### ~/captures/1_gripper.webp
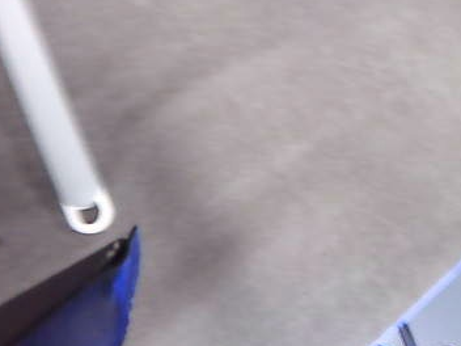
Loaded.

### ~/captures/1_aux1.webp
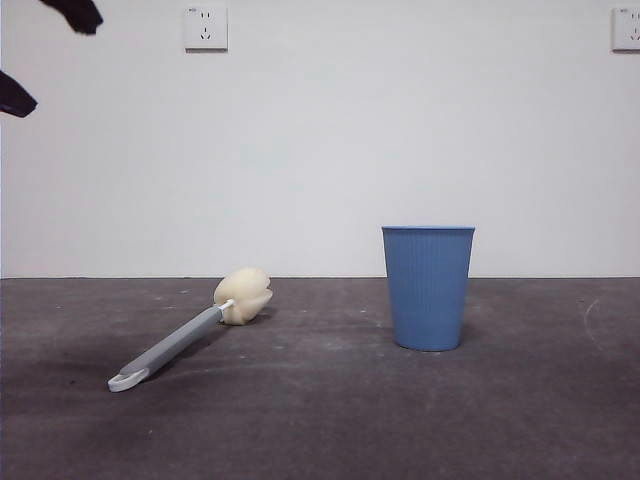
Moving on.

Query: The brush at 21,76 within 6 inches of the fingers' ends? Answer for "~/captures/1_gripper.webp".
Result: No.
